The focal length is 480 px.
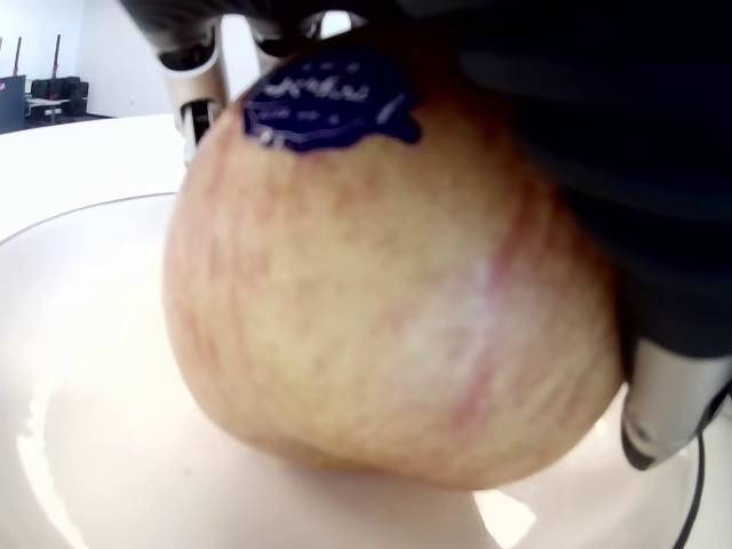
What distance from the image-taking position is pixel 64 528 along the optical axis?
6.8 cm

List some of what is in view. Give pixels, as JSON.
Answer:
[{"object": "dark blue sticker", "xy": [332, 101]}, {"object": "apple", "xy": [390, 285]}]
